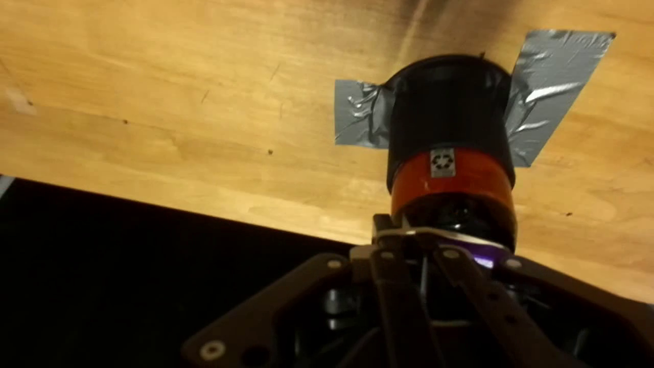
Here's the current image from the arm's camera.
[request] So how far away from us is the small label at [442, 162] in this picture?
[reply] About 215 mm.
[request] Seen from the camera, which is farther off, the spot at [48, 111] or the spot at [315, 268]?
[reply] The spot at [48, 111].
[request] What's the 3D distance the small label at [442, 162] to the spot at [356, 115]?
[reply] About 107 mm.
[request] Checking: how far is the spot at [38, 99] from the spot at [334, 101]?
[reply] About 277 mm.
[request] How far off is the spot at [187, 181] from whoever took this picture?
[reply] About 424 mm.
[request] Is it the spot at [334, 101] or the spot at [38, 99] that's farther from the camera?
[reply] The spot at [38, 99].
